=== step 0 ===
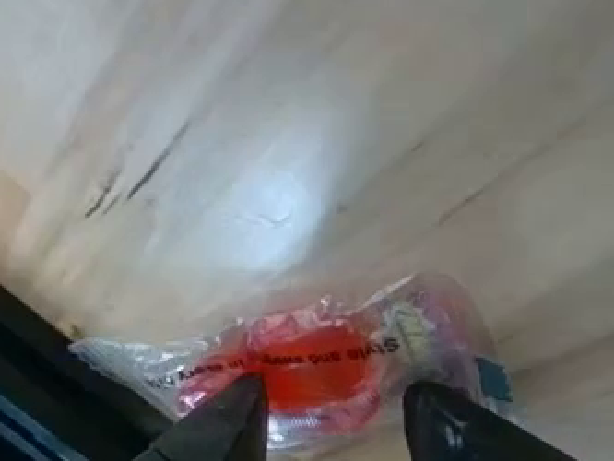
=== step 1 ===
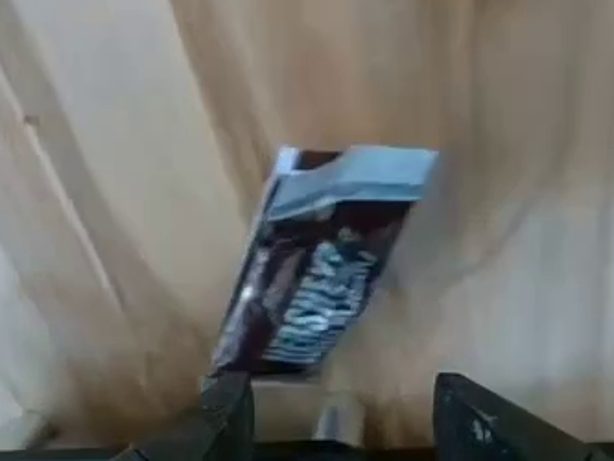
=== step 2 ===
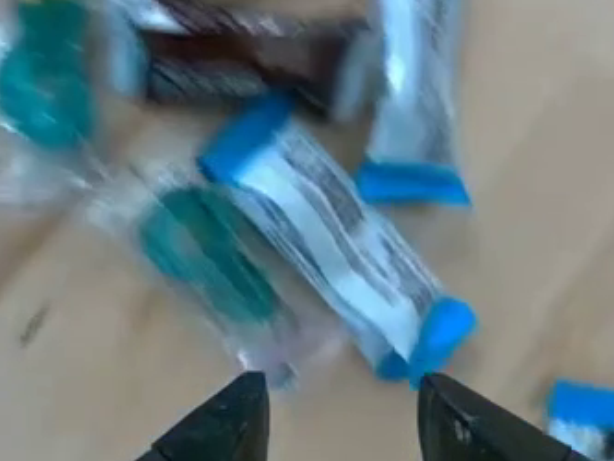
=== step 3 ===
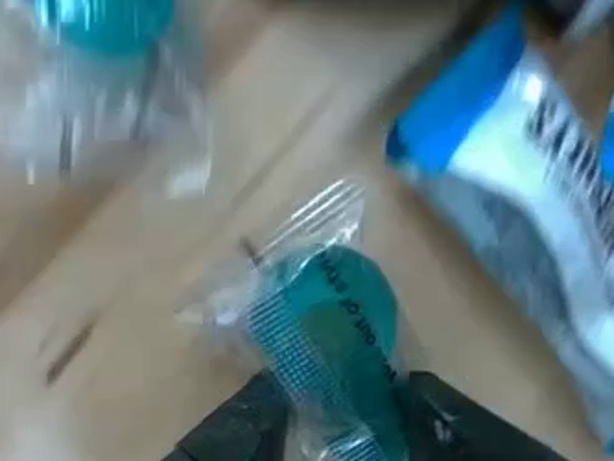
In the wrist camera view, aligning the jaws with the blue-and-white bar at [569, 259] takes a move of 33 millimetres right and 29 millimetres up.
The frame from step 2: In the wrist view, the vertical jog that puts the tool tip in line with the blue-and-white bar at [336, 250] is 13 millimetres up.
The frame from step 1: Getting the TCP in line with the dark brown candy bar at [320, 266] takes 5 millimetres left and 19 millimetres up.
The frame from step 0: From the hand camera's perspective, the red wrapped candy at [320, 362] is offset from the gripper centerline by 8 millimetres up.
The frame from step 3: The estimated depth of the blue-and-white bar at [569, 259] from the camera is 94 millimetres.
